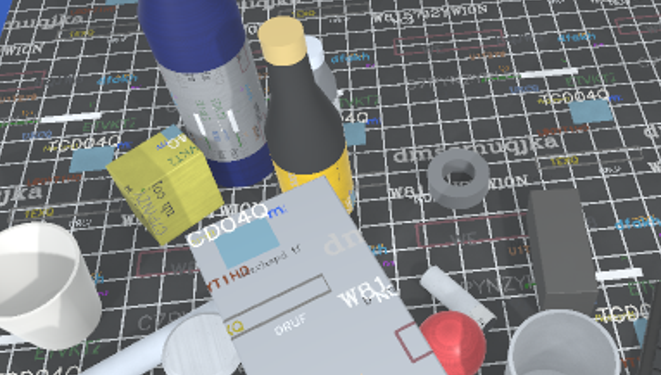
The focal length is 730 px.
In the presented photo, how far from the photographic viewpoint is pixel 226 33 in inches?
23.35

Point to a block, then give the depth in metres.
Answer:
[561, 251], 0.584 metres

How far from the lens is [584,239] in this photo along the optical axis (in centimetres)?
58.8

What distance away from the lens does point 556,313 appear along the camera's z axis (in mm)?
489

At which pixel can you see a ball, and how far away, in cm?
(456, 343), 53.6 cm

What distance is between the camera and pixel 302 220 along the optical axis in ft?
1.03

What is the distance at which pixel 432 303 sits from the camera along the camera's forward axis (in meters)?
0.62

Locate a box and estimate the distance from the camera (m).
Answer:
(166,184), 0.649 m
